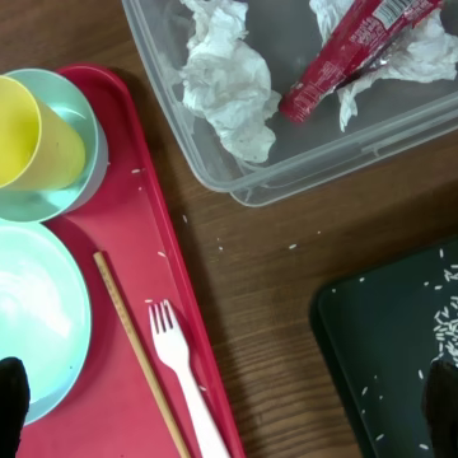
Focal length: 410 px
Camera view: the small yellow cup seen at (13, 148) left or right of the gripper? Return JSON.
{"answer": "left"}
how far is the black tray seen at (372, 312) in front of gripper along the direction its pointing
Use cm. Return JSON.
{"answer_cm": 18.7}
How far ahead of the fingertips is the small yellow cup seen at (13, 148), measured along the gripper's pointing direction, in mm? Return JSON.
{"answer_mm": 237}
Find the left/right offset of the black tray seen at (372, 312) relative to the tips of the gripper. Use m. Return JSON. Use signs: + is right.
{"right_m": 0.110}
